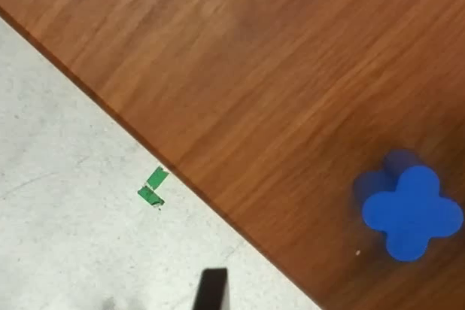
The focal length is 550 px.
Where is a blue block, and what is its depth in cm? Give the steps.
Pixel: (407, 211)
Opposite edges: (372, 228), (439, 180)
Span in pixels = √((439 - 372)² + (228 - 180)²) = 82 px
Actual span ≈ 3.4 cm
Depth = focal length · actual span / span in pixels = 550 · 3.4 / 82 = 22.8 cm
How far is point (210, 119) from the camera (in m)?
0.263
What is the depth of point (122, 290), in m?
1.097
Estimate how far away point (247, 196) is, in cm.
27.6
